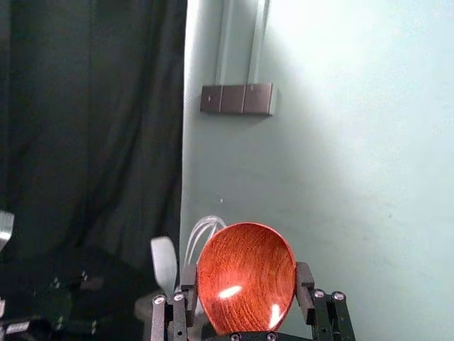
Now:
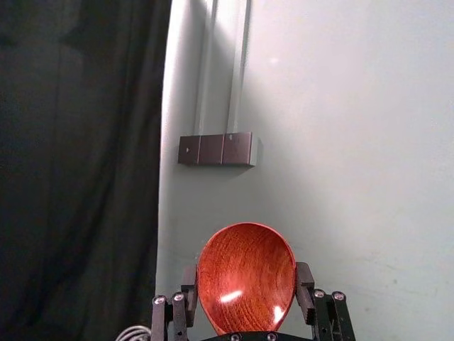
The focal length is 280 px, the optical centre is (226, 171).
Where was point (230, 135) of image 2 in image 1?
[251, 86]
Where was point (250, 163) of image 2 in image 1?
[269, 112]
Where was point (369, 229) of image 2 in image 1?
[373, 171]
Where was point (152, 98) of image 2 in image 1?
[175, 48]
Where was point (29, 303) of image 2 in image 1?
[77, 229]
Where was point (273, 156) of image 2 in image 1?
[291, 106]
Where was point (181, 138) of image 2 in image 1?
[204, 87]
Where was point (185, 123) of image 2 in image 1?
[207, 72]
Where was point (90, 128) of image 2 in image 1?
[121, 76]
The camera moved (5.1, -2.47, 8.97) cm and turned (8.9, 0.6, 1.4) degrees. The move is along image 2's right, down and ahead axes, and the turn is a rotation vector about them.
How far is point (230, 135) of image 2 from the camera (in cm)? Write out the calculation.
Same point in image 1: (251, 86)
Lens distortion: small
With the camera's turn undone = (251, 86) rotated by (-8.9, -0.6, -1.4) degrees = (246, 131)
Shift in x = 246 - 230 = 16 px
Pixels from centre = 246 - 226 = 20 px
Depth = (focal length · move right - pixels from centre · move ahead) / shift = (280 · 5.1 - 20 · 8.97) / 16 = (1428 - 179.4) / 16 = 1248.6 / 16 = 78.0 cm
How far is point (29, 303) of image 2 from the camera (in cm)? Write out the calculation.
Same point in image 1: (77, 229)
Lens distortion: small
With the camera's turn undone = (77, 229) rotated by (-8.9, -0.6, -1.4) degrees = (68, 281)
Shift in x = 68 - 29 = 39 px
Pixels from centre = 68 - 226 = -158 px
Depth = (focal length · move right - pixels from centre · move ahead) / shift = (280 · 5.1 - (-158) · 8.97) / 39 = (1428 - (-1417.26)) / 39 = 2845.26 / 39 = 73.0 cm
